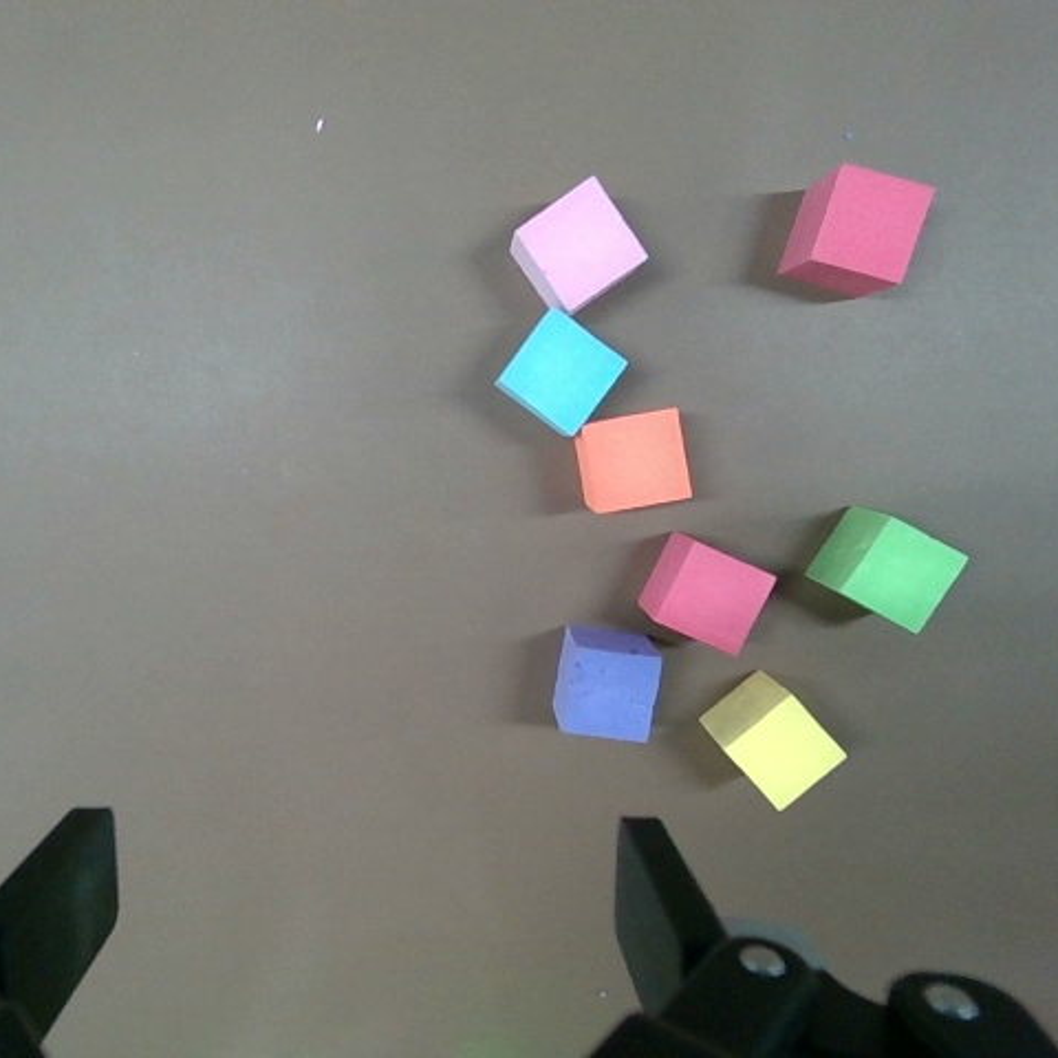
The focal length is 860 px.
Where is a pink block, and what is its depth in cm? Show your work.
Location: (858, 225)
Edge pixels: (798, 211), (913, 249)
Apparent size = sqrt((913 - 798)^2 + (249 - 211)^2) = 121 px
Physical size: about 7.6 cm
Depth = focal length * physical size / apparent size = 860 * 7.6 / 121 = 54.0 cm
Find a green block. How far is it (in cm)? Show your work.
Location: (878, 560)
Edge pixels: (865, 607), (908, 525)
Apparent size = sqrt((908 - 865)^2 + (607 - 525)^2) = 93 px
Physical size: about 5.9 cm
Depth = focal length * physical size / apparent size = 860 * 5.9 / 93 = 54.6 cm
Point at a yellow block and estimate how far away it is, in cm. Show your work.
Location: (763, 728)
Edge pixels: (741, 766), (805, 709)
Apparent size = sqrt((805 - 741)^2 + (766 - 709)^2) = 86 px
Physical size: about 5.7 cm
Depth = focal length * physical size / apparent size = 860 * 5.7 / 86 = 57.0 cm
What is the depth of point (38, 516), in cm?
63.7
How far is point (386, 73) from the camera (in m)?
0.582
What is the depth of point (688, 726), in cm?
63.8
